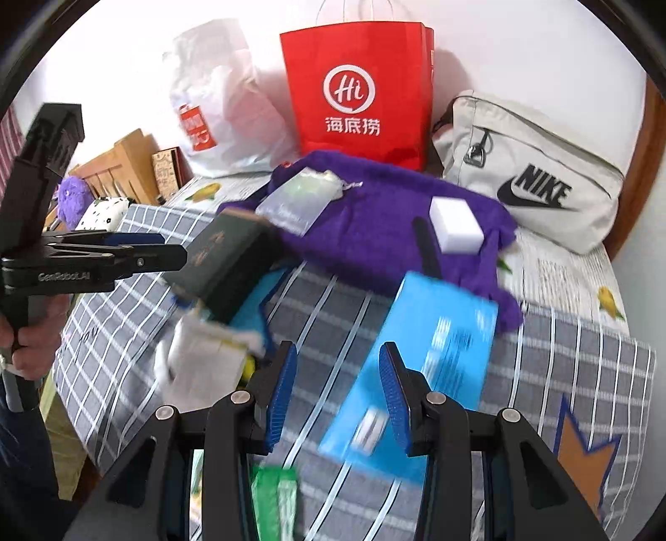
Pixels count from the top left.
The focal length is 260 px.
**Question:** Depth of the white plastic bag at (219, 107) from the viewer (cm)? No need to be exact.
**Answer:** 34 cm.

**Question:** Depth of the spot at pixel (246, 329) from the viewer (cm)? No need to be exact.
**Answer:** 25 cm.

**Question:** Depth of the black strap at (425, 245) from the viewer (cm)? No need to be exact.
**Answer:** 30 cm.

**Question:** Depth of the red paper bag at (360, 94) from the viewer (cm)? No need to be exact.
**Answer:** 33 cm.

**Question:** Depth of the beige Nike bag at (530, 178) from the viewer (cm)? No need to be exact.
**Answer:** 27 cm.

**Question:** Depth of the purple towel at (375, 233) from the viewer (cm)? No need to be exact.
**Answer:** 32 cm.

